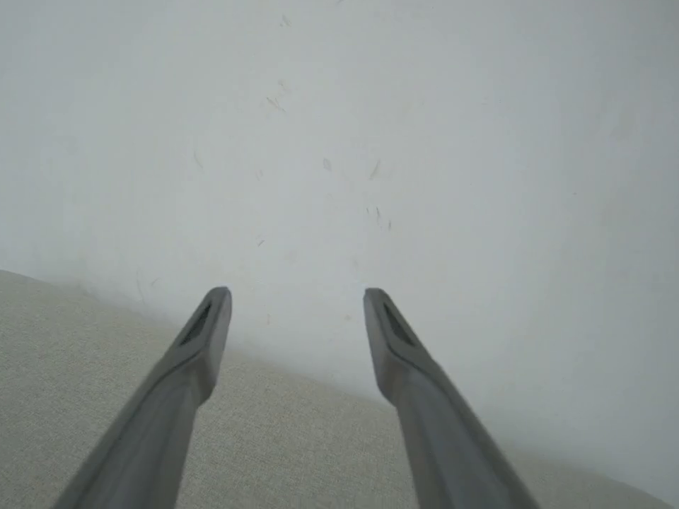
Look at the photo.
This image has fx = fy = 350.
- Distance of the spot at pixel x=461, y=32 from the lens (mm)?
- Around 378 millimeters.
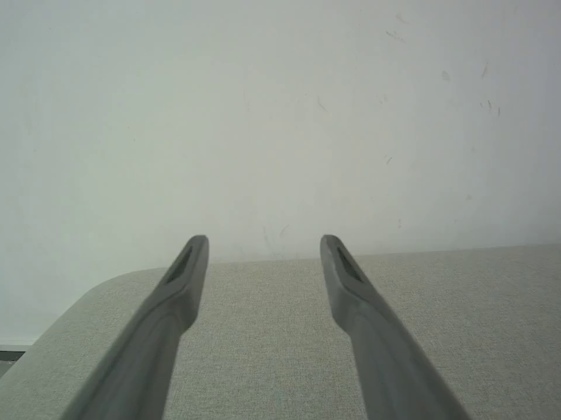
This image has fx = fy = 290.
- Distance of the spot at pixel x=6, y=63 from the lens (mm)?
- Around 468 millimeters.
